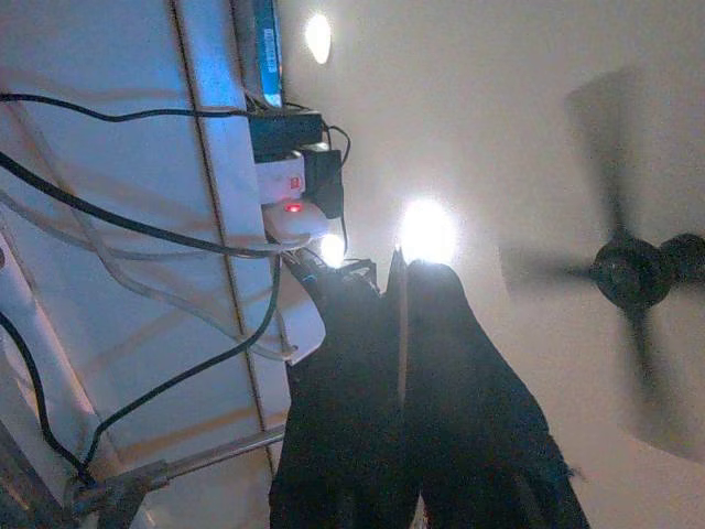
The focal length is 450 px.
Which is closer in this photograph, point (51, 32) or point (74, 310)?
point (51, 32)

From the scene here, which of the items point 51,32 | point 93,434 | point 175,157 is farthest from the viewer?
point 93,434

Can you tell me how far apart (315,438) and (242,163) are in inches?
13.62

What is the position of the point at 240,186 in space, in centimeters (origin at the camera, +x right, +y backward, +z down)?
(-9.9, -38.4, -7.1)

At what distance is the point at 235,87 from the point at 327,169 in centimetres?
12.3

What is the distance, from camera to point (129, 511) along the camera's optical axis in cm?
42.3

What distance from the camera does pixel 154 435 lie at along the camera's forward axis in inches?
19.73

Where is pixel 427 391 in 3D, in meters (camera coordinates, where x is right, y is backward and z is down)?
(0.010, -0.065, 0.018)

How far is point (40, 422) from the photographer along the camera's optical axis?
0.406 m

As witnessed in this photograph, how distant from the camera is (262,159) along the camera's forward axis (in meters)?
0.403

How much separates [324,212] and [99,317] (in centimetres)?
23.5

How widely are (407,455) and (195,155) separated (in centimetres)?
36.1

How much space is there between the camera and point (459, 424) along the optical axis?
0.060m

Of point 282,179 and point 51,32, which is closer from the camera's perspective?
point 51,32

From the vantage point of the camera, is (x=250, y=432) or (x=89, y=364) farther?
(x=250, y=432)

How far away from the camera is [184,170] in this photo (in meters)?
0.373

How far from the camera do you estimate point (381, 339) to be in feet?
0.241

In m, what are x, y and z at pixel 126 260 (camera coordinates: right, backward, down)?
(-0.206, -0.400, -0.008)

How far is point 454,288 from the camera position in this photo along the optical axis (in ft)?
0.268

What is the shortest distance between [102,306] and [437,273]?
0.415 m

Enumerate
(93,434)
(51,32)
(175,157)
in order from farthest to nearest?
(93,434) → (175,157) → (51,32)

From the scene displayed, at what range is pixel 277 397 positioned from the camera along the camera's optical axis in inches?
20.56
